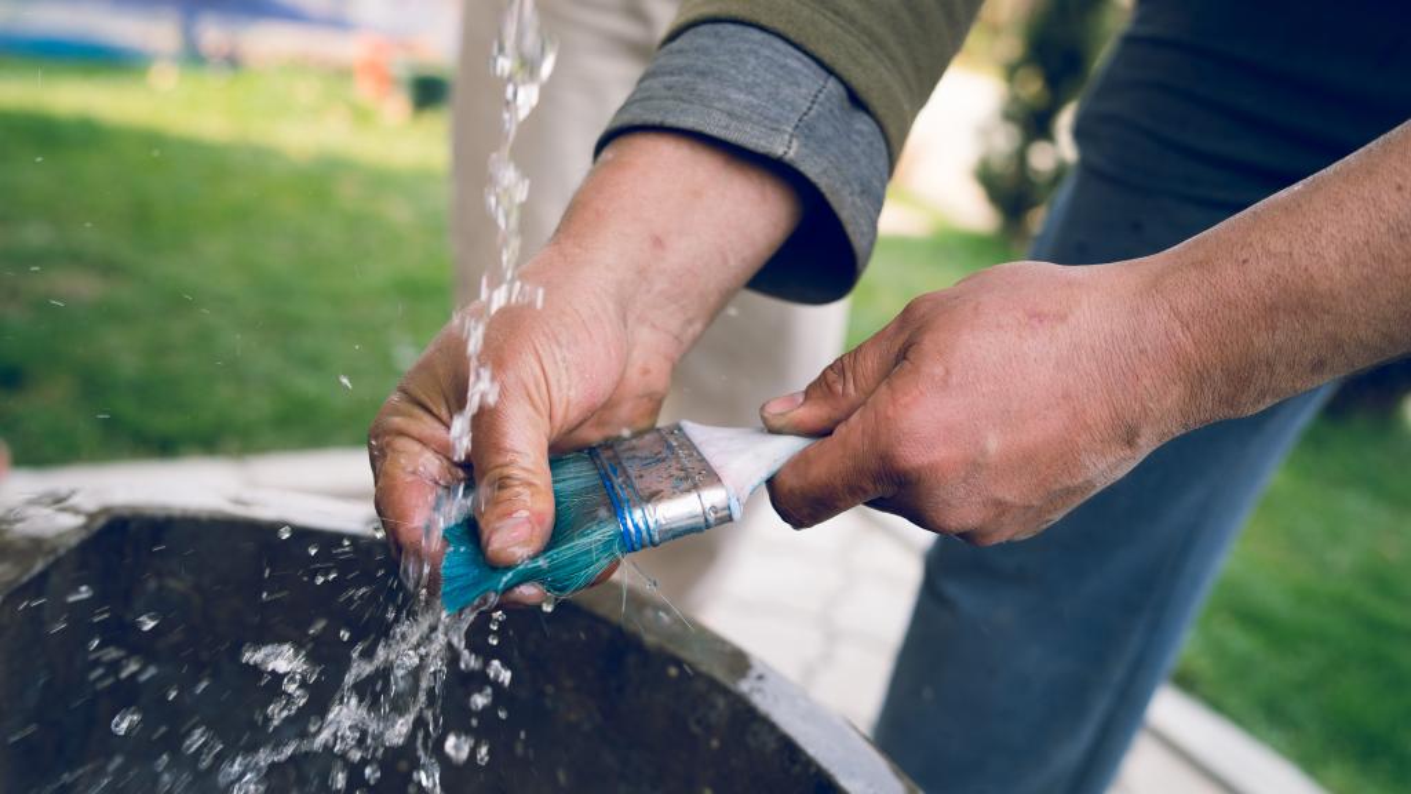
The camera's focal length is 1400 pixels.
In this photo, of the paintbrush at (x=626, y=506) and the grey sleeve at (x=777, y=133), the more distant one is the grey sleeve.
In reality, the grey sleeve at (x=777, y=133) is 9.7 cm wide.
